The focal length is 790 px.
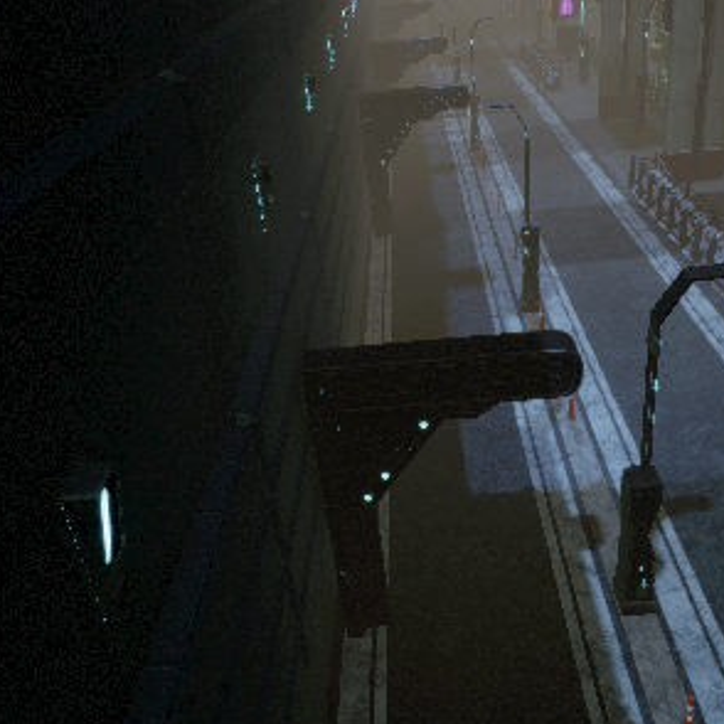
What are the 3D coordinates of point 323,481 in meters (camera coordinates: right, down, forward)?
(-0.55, 1.67, 11.10)

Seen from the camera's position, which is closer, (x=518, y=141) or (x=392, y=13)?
(x=518, y=141)

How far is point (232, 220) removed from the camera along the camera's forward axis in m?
8.15

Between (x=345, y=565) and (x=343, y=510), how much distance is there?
1.01 metres

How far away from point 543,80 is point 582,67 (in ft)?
8.17

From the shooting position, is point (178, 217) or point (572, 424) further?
point (572, 424)

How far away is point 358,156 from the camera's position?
23.9 metres

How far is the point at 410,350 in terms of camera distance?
34.0ft

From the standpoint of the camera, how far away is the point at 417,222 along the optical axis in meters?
29.1

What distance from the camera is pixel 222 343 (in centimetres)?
738

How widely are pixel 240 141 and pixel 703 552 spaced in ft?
33.4

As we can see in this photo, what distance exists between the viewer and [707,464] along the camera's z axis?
15344mm

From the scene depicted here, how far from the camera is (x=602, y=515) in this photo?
14400mm

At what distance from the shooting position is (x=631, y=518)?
11508 mm

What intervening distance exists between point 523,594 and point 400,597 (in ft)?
6.66

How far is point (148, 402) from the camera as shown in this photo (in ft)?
17.6

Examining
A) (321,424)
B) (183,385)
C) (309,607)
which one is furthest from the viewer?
(321,424)

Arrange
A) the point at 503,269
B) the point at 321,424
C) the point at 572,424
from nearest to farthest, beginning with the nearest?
the point at 321,424, the point at 572,424, the point at 503,269

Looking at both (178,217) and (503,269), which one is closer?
(178,217)

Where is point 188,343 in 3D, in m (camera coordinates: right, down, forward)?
(-1.40, -0.15, 6.32)

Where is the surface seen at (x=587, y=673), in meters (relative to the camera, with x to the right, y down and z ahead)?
(3.28, 4.54, 11.58)

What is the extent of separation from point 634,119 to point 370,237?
52.9ft

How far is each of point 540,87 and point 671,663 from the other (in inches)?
1657
